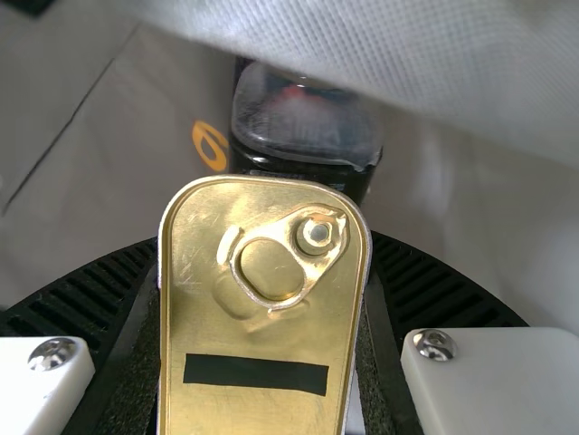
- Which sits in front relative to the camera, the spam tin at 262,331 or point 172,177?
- The spam tin at 262,331
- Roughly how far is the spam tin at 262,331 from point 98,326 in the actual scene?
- 40 millimetres
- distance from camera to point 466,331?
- 66 millimetres
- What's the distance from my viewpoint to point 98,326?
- 77 millimetres
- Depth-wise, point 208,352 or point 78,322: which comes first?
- Point 78,322
